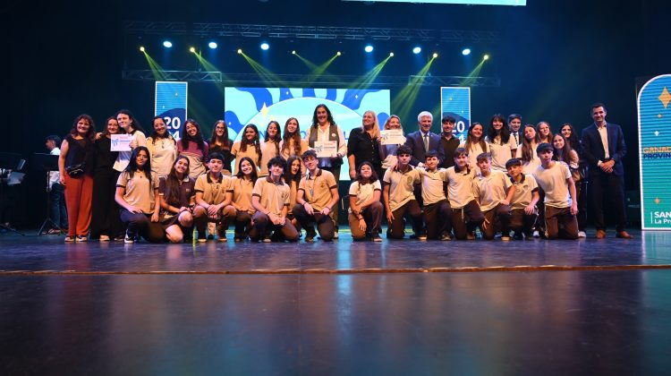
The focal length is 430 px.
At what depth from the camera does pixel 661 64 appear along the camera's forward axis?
7.10 m

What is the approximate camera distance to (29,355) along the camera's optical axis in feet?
3.84

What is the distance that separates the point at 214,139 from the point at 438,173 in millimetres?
2759

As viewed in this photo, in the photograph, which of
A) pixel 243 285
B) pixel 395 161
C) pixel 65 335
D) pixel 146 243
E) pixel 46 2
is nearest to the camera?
pixel 65 335

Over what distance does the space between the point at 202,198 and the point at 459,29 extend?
6.91 m

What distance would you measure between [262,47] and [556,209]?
688cm

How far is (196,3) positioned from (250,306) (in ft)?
27.6

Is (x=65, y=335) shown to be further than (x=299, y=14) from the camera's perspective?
No

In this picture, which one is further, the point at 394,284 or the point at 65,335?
the point at 394,284

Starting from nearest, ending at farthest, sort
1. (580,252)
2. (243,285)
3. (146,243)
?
(243,285) < (580,252) < (146,243)

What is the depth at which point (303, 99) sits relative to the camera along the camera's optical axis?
920cm

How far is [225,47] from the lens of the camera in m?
9.35

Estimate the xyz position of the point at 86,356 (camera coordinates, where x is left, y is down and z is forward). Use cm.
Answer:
(67, 45, 116)

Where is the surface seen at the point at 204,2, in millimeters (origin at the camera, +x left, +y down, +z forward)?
(2608, -3694, 8578)

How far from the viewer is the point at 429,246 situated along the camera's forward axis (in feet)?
12.9

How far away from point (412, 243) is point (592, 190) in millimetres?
2619

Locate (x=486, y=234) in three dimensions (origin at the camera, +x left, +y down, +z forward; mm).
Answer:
(-1729, 528, 4945)

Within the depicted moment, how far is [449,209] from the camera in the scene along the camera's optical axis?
4.96 metres

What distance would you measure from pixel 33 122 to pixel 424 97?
26.7ft

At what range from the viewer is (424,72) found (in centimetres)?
961

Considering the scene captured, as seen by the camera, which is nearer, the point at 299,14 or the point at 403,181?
the point at 403,181

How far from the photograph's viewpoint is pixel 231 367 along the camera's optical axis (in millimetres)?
1075

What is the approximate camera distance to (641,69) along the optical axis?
7598 millimetres
